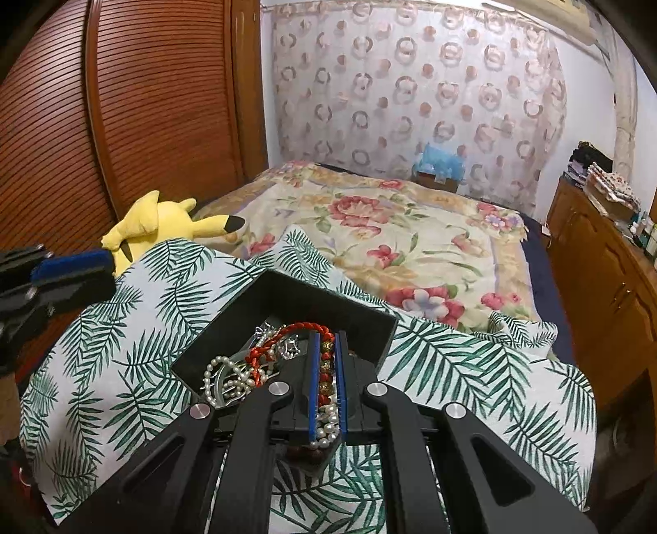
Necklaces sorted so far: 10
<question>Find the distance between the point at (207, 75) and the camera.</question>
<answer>approximately 30.5 inches</answer>
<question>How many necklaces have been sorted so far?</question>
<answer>10 necklaces</answer>
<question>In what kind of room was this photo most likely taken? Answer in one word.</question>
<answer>Bedroom</answer>
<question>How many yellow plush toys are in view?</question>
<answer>There is one yellow plush toy.</answer>
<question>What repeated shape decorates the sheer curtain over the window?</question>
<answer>The curtain is decorated with rings.</answer>
